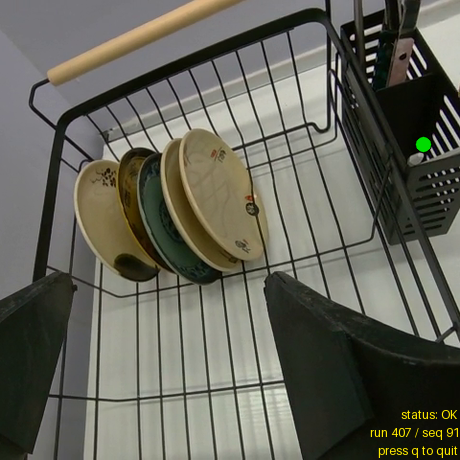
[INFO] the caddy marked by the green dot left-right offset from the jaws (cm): right by 20.9
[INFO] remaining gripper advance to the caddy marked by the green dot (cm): 17.3
